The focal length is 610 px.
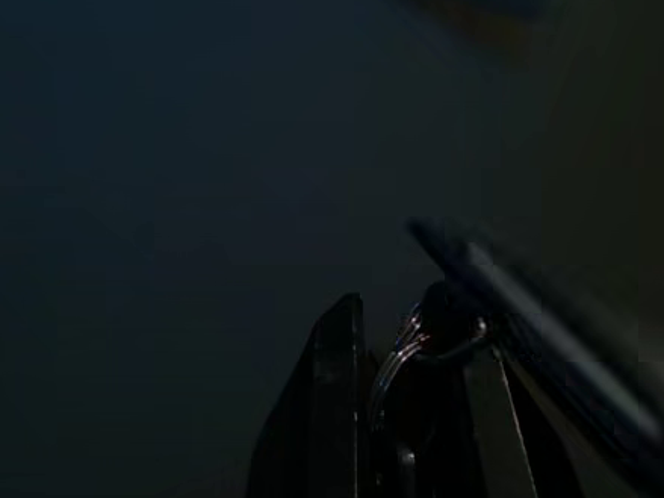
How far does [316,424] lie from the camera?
0.08 meters

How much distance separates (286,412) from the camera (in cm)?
8.2

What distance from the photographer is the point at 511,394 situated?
0.07 metres

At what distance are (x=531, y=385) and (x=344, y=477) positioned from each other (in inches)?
1.21

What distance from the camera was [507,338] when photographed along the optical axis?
8.4 centimetres

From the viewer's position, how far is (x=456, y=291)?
0.310ft

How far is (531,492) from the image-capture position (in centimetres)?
6.7

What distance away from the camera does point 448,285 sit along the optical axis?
0.10 metres

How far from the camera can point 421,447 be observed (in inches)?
3.17

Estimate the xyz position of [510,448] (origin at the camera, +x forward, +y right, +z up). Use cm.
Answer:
(7.1, 2.1, -2.4)

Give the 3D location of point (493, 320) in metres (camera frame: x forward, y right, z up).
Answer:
(0.087, 0.023, -0.010)
